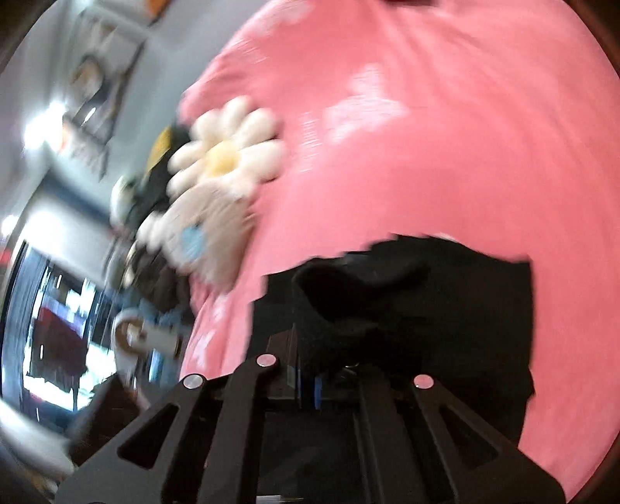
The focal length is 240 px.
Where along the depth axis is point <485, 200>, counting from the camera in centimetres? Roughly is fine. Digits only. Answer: 22
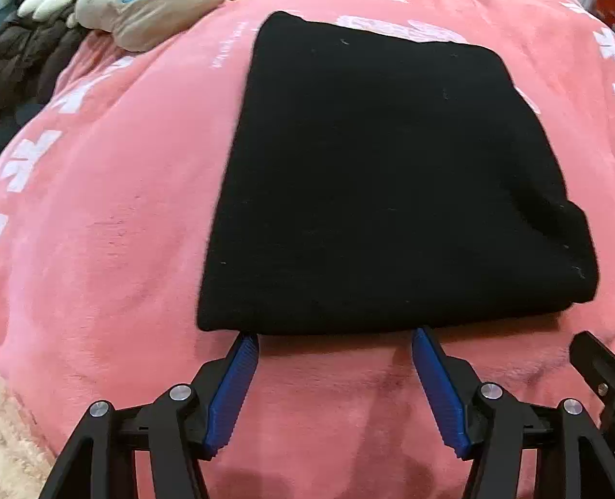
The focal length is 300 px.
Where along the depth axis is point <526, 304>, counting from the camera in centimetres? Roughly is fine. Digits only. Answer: 11
